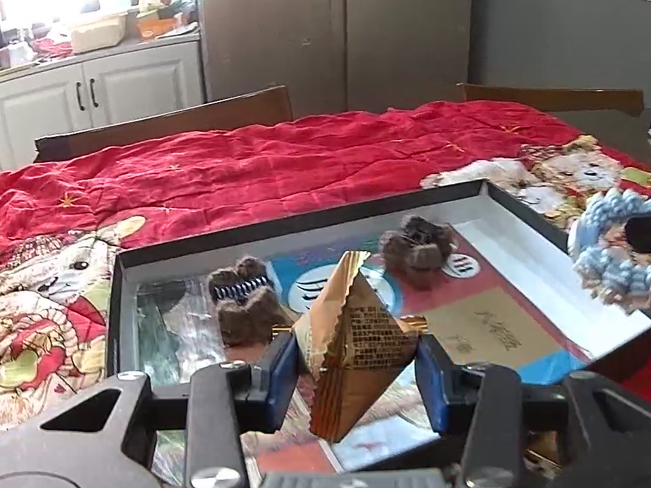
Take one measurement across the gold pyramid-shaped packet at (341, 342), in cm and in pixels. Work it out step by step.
Actual size ≈ 3.4 cm
Edges: (302, 315), (394, 379)
Size in pixels = √((394 − 302)² + (379 − 315)²) = 112 px
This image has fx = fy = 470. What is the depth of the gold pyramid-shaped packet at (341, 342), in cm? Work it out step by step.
Distance from the camera = focal length × actual size ÷ size in pixels = 470 × 3.4 ÷ 112 = 14.3 cm
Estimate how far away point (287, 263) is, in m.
0.356
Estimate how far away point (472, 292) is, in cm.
32.9
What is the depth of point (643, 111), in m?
0.880
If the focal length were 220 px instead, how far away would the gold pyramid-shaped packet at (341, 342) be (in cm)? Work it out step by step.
Distance from the camera = focal length × actual size ÷ size in pixels = 220 × 3.4 ÷ 112 = 6.7 cm
